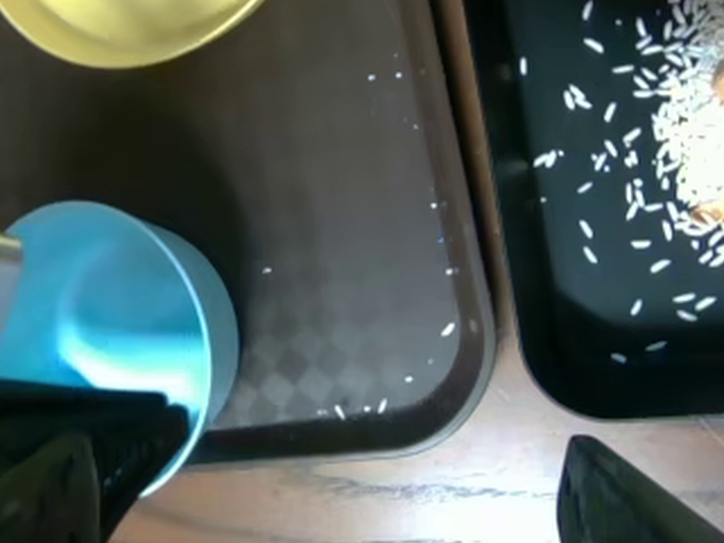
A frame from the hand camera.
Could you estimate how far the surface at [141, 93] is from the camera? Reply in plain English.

From where the picture was taken, the surface at [141, 93] is about 31.7cm away.

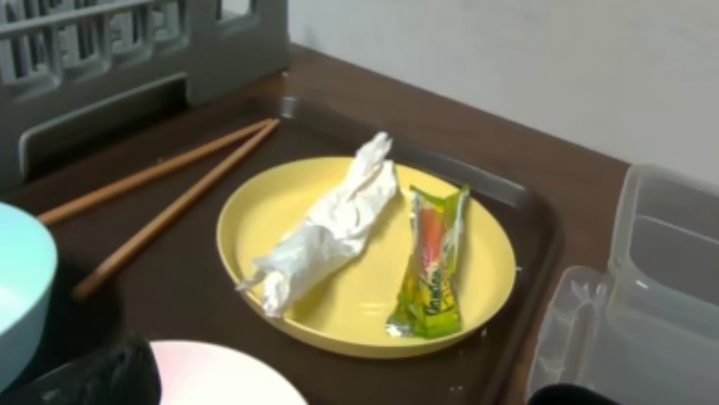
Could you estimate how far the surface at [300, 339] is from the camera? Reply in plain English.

From where the picture was taken, the surface at [300, 339] is about 31.9cm away.

